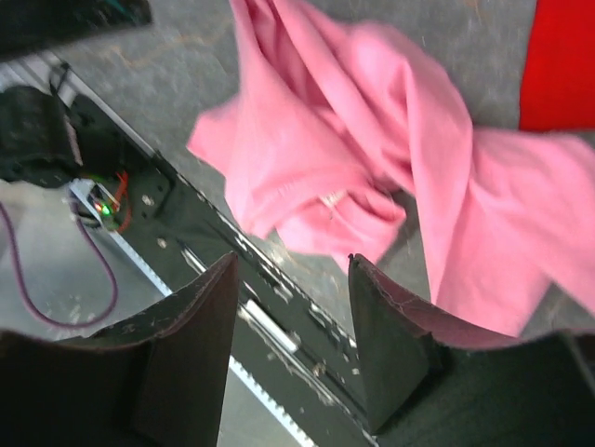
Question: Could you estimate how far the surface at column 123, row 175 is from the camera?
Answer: That's 43.7 centimeters.

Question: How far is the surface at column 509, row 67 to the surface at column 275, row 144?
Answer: Around 20.4 centimeters, point to point.

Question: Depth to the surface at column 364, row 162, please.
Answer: Somewhere near 29.1 centimeters.

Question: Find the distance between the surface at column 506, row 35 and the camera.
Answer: Roughly 29.5 centimeters from the viewpoint.

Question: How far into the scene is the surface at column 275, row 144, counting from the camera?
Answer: Its depth is about 27.6 centimeters.

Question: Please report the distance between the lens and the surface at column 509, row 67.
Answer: Close to 29.5 centimeters.

